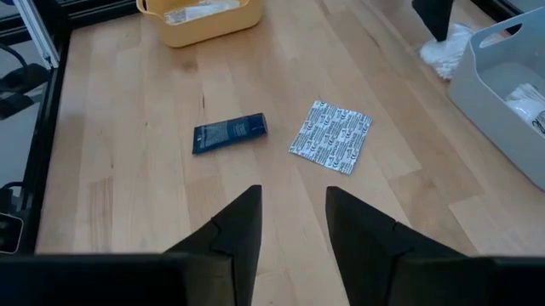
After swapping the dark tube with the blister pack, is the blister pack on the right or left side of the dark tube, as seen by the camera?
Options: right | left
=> left
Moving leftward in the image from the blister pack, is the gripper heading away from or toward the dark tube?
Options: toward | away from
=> toward
